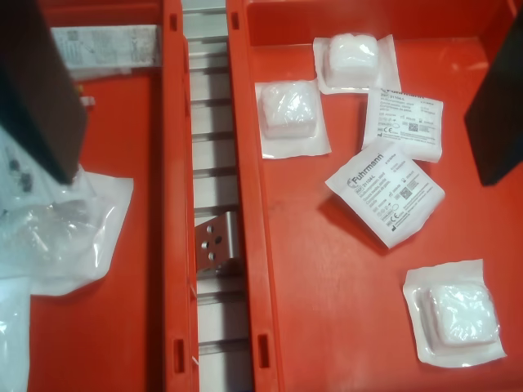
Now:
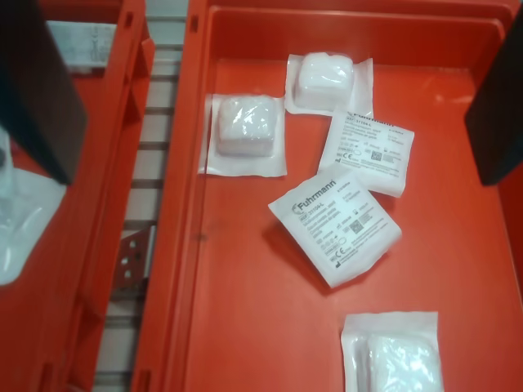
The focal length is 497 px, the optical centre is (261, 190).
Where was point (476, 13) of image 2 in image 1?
out of view
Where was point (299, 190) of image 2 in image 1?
[350, 166]
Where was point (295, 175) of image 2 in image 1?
[339, 151]
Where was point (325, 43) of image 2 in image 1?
[347, 24]
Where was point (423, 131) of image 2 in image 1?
[446, 99]
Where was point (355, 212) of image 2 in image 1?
[403, 180]
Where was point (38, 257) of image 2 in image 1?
[122, 250]
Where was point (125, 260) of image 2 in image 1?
[204, 244]
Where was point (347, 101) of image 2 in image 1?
[376, 78]
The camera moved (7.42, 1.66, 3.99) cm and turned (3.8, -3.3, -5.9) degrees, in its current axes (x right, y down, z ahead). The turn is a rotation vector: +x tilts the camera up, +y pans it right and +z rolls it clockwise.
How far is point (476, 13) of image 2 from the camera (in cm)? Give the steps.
Match in image 1: out of view, so can't triangulate
Depth by eye ≈ 45.4 cm
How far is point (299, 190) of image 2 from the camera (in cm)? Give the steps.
Match in image 1: (350, 166)
Lens distortion: small
Corrected for the turn = (350, 166) rotated by (-3.8, 3.3, 5.9) degrees = (380, 210)
Shift in x = 380 - 299 = 81 px
Pixels from centre = 380 - 261 = 119 px
Depth = (focal length × move right - pixels from centre × move ahead) / shift = (497 × 7.42 - 119 × 3.99) / 81 = (3687.74 - 474.81) / 81 = 3212.93 / 81 = 39.7 cm
